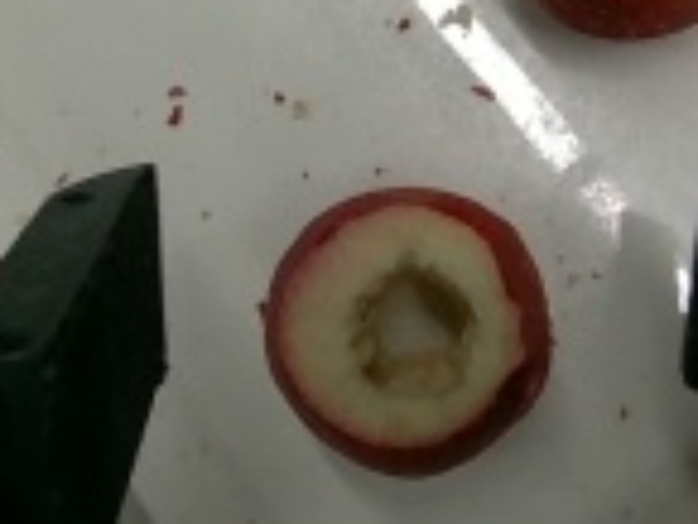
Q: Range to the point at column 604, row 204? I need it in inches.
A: approx. 5.0 in
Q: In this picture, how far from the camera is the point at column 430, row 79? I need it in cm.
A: approx. 12.9 cm
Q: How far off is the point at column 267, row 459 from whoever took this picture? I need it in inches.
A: approx. 5.1 in
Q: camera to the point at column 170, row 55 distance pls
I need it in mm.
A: approx. 133 mm
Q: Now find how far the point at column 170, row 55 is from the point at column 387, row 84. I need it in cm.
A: approx. 2.8 cm
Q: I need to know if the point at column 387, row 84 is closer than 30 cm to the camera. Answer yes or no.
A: yes
